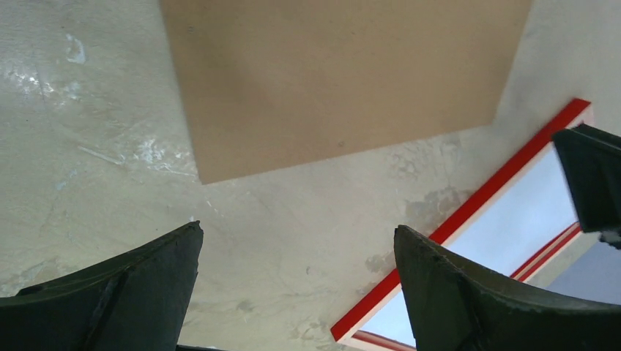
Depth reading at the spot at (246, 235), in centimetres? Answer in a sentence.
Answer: The camera's distance to the spot at (246, 235) comes out to 28.5 cm.
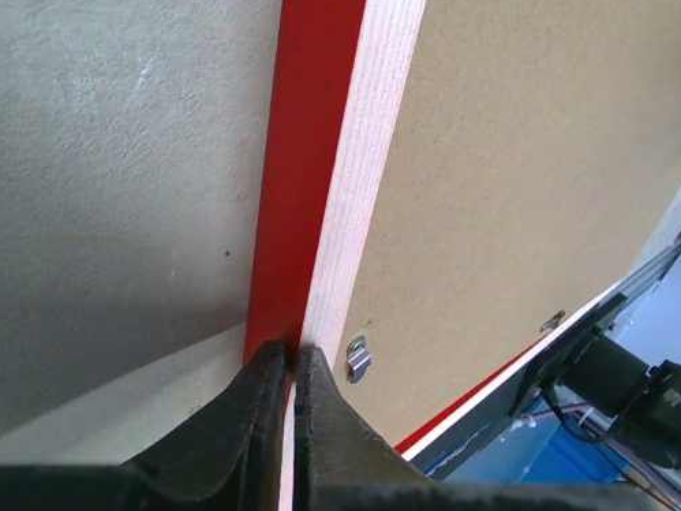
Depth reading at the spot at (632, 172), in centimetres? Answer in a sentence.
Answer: The camera's distance to the spot at (632, 172) comes out to 32.0 cm.
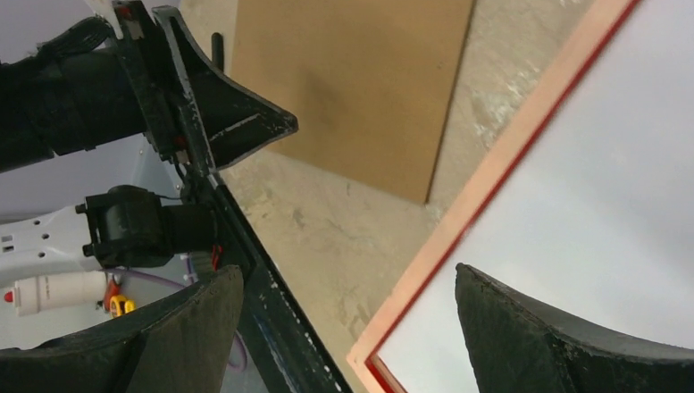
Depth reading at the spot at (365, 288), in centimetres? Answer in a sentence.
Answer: The camera's distance to the spot at (365, 288) comes out to 34.0 cm.
